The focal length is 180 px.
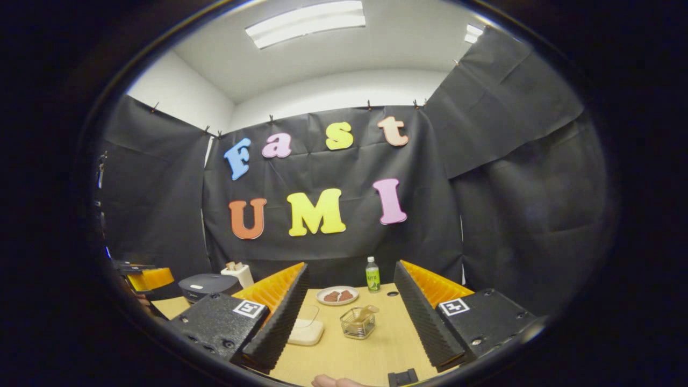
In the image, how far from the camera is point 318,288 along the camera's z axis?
2.994ft

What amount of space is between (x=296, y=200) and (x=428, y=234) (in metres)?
0.868

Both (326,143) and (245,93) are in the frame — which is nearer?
(326,143)

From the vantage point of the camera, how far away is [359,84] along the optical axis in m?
1.765

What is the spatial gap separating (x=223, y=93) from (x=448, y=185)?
332.1 cm

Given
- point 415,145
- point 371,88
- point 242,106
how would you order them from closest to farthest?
point 415,145
point 371,88
point 242,106

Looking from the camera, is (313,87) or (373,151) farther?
(313,87)

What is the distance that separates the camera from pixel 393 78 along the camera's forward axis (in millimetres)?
1721

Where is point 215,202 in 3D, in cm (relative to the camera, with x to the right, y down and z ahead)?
(-101.9, 4.5, 107.1)

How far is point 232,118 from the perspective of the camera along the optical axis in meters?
2.000

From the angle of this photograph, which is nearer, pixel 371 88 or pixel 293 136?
pixel 293 136

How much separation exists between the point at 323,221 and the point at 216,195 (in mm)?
907

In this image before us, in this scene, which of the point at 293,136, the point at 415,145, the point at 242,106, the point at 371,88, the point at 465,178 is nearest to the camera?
the point at 465,178

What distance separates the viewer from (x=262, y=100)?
1.983 m

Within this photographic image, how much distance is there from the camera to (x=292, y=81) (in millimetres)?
1968

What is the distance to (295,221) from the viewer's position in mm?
1064

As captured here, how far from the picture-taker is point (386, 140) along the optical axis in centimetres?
112.0

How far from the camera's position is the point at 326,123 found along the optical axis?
1227 millimetres

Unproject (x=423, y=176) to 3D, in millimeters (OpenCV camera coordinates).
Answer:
(499, -151, 1017)

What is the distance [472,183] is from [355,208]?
2.395ft

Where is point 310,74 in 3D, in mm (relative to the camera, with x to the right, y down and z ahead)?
(-509, -2061, 1876)

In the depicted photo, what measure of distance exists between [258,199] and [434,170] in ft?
3.948

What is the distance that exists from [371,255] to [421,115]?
3.981 ft
